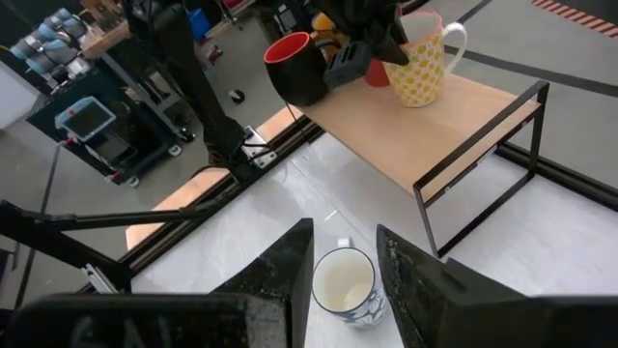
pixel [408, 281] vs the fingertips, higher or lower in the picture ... lower
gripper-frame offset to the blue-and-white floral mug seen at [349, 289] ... 1.4 inches right, 8.2 inches down, 8.4 inches forward
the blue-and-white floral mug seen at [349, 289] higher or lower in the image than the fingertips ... lower
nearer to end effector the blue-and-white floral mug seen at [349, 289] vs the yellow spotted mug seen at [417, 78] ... the blue-and-white floral mug
